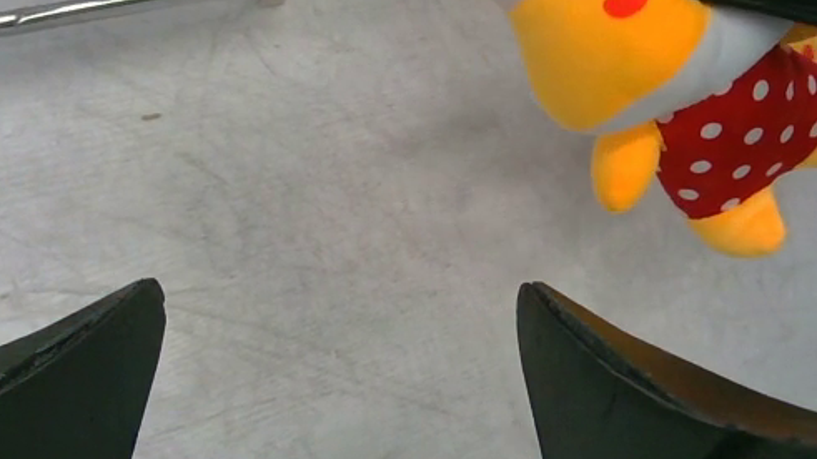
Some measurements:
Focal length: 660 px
Where should a robot be, left or right of the toy, to push it away from the side edge of the picture it's nearest?
A) left B) right
B
In which direction, left or right, would the toy travel across the frame if it were brought toward the middle?
A) right B) left
B
